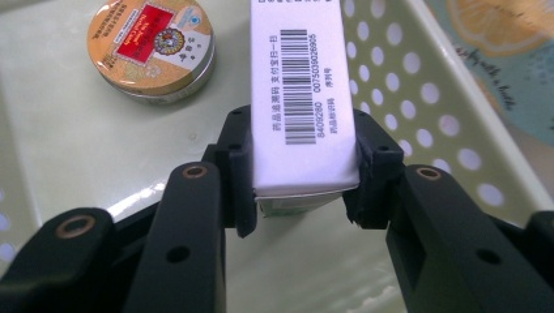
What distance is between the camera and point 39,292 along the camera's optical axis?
1.66 inches

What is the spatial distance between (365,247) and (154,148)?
0.137m

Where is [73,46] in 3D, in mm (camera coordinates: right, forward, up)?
(-131, 181, 71)

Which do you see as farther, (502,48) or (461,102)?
(502,48)

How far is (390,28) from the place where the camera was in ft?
0.412

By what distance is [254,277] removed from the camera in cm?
15.5

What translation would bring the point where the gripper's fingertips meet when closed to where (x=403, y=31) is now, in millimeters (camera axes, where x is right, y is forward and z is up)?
(49, 12, 48)

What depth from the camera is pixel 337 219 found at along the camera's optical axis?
0.167 metres

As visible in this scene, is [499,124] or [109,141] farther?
[109,141]

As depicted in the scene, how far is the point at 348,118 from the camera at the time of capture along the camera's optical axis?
0.075 metres

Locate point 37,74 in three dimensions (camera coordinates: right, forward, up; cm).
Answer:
(-14.8, 17.3, 5.0)

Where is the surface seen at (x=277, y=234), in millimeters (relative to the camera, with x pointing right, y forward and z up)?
(0, 162, -44)

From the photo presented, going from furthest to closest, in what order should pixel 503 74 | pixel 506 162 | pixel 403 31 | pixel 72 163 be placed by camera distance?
pixel 72 163 > pixel 503 74 > pixel 403 31 > pixel 506 162

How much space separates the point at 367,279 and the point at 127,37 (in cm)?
19.3

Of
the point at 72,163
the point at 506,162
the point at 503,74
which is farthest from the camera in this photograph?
the point at 72,163

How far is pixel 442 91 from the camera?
0.112m

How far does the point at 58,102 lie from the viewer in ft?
0.557

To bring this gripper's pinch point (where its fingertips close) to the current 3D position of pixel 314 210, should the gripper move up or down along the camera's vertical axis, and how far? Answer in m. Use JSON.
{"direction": "down", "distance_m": 0.036}

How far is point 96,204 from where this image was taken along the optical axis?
0.514 feet

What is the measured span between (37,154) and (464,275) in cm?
20.4

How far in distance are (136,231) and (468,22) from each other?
18.0 cm

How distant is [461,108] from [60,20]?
0.237m

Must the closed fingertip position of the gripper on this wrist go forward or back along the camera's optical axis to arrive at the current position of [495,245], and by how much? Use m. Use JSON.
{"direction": "back", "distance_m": 0.056}

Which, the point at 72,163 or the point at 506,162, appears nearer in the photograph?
the point at 506,162

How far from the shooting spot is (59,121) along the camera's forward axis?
0.167 meters

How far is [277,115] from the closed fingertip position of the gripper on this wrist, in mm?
36
